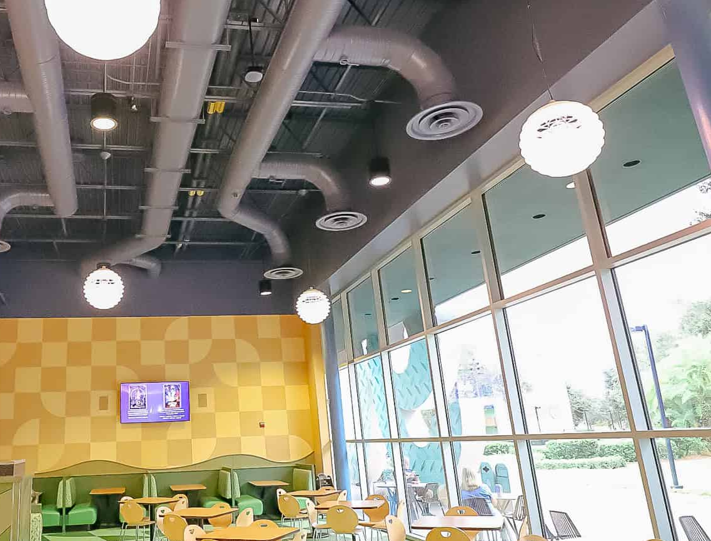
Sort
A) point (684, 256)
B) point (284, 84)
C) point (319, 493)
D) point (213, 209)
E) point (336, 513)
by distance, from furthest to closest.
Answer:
point (213, 209) > point (319, 493) > point (336, 513) > point (284, 84) > point (684, 256)

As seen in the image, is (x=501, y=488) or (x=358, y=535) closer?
(x=501, y=488)

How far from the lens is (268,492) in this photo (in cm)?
1231

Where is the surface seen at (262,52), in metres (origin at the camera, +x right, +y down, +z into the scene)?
(-1.10, -2.55, 7.27)

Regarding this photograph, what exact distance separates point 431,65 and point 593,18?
1586 millimetres

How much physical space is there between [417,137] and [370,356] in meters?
5.63

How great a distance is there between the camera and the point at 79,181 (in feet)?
33.2

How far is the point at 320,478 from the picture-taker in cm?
1015

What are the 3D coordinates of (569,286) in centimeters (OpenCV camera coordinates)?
(199, 15, 621)

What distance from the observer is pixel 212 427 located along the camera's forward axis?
12462mm

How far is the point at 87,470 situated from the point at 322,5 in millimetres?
10128

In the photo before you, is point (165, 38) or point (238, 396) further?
point (238, 396)

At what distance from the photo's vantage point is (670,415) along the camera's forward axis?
16.9 ft

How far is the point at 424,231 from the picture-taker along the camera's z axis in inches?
350

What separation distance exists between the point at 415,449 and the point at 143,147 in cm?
587

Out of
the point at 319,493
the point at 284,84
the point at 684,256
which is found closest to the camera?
the point at 684,256

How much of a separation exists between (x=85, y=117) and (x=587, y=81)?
612cm

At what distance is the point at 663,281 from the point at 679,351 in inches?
21.6

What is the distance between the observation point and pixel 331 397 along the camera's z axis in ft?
38.6

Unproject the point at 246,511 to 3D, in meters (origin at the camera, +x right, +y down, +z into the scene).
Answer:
(-1.21, 2.64, 6.80)

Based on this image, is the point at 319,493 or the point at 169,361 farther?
the point at 169,361

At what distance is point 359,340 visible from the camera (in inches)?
453

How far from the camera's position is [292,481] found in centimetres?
1251
